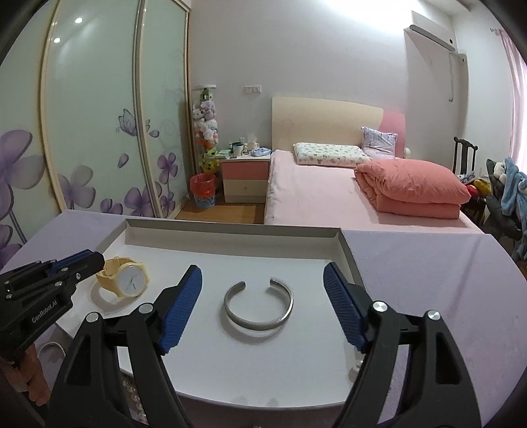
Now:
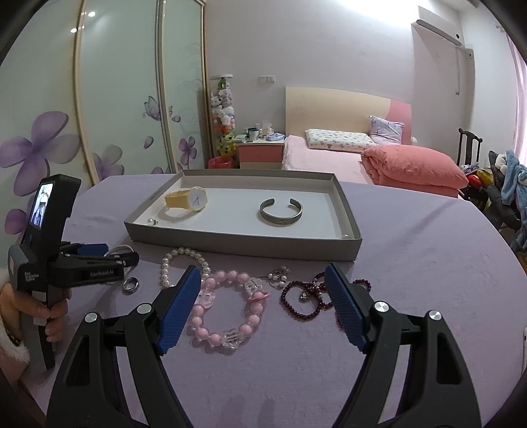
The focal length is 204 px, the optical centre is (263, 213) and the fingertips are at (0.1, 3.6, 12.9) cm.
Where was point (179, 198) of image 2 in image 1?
[107, 279]
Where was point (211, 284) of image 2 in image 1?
out of view
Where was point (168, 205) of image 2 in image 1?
[100, 283]
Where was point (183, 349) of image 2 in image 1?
out of view
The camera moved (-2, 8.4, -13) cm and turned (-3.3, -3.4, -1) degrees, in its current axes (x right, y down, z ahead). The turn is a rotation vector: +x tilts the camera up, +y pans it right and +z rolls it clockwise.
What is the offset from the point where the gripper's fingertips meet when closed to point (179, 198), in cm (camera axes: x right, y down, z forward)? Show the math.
In image 1: (107, 279)
Lens distortion: too large to triangulate
Estimated depth ≈ 31.3 cm
Right of the camera ≈ -13.8 cm
Down from the camera ≈ -2.6 cm
From the fingertips = (right, down, depth) − fingertips = (-13.8, -2.6, 31.3) − (0.1, 3.6, 12.9) = (-13.9, -6.2, 18.4) cm
Between the fingers? no
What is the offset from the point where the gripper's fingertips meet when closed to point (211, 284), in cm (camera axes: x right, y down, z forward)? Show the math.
In image 1: out of view, so can't triangulate
Estimated depth ≈ 20.1 cm
Right of the camera ≈ -5.5 cm
Down from the camera ≈ 7.4 cm
From the fingertips = (right, down, depth) − fingertips = (-5.5, 7.4, 20.1) − (0.1, 3.6, 12.9) = (-5.6, 3.8, 7.2) cm
Between the fingers? no
